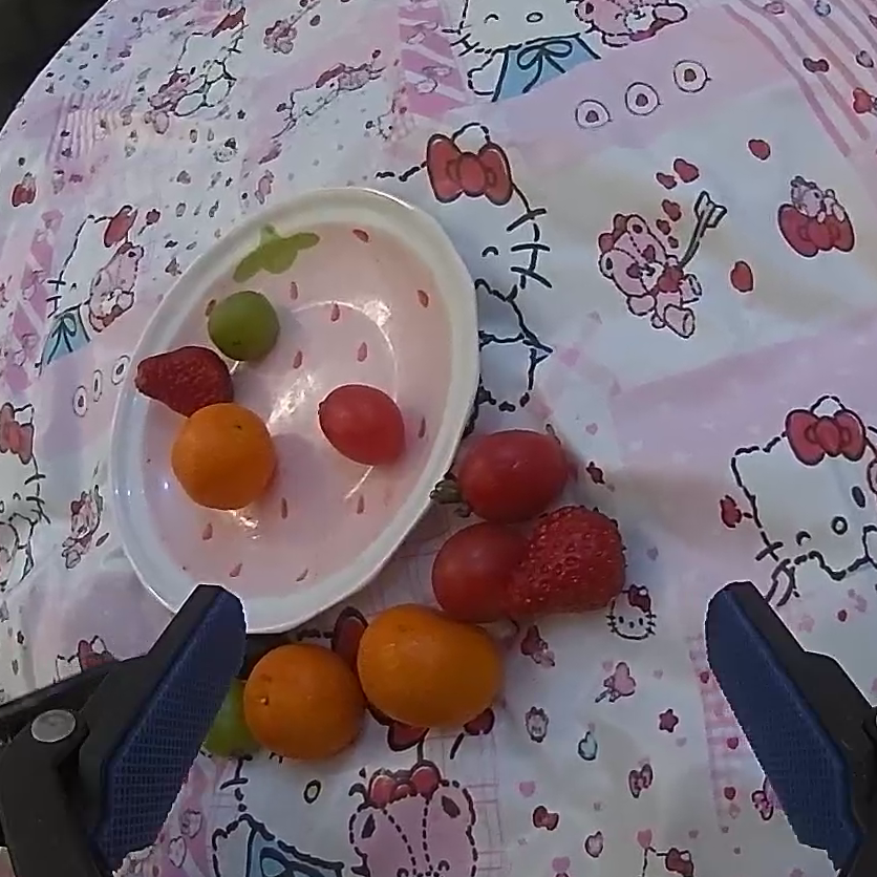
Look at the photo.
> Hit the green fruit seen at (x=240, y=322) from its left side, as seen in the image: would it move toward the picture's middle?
Yes.
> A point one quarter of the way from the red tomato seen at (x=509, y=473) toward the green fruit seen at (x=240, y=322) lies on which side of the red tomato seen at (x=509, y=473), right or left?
Left.
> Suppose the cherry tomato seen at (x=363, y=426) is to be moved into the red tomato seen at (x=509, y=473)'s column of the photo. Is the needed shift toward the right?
Yes.
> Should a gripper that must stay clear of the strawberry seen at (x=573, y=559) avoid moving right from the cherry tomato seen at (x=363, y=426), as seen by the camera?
Yes.
